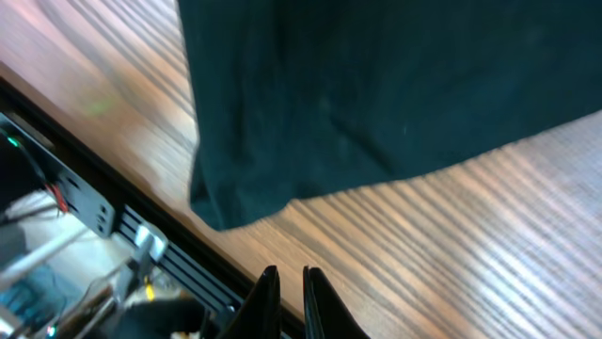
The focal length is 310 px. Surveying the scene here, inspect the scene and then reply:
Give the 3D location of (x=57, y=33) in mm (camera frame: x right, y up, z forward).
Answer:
(-173, 97, 217)

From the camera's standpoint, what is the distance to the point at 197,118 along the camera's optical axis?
0.198 m

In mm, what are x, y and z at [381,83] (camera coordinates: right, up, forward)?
(38, 39, 139)

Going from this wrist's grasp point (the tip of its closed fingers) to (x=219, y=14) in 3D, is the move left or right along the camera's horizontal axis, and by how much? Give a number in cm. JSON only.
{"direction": "left", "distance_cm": 4.0}

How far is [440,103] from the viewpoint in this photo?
131mm

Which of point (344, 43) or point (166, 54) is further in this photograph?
point (166, 54)

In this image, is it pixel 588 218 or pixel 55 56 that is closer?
pixel 588 218

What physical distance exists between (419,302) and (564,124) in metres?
0.139

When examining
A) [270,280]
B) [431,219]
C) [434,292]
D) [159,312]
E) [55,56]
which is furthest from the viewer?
[159,312]

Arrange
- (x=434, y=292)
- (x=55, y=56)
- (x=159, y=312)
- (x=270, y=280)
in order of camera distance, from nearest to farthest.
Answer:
(x=270, y=280) < (x=434, y=292) < (x=55, y=56) < (x=159, y=312)

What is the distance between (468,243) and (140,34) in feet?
0.753

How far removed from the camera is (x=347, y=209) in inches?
7.50

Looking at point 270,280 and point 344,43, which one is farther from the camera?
point 344,43

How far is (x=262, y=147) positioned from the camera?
7.21 inches

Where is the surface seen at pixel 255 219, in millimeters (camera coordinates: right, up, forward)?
(-31, -37, 222)

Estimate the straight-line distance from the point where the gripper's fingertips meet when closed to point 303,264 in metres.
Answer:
0.146

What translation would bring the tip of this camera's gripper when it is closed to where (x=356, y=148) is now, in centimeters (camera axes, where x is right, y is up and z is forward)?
(3.1, 4.6, 6.5)

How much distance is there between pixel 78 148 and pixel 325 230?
238 mm

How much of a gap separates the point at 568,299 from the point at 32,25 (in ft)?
1.274

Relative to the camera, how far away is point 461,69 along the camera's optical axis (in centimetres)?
12.3

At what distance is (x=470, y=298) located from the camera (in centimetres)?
18.6

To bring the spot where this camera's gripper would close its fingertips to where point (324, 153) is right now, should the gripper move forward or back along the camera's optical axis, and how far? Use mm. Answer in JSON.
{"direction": "forward", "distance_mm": 75}

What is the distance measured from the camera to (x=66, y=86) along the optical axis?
0.245m

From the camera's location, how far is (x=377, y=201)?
17.8 centimetres

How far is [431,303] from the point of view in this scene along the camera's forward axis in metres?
0.201

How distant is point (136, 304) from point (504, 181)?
3.440 feet

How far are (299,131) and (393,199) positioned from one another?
6.6 centimetres
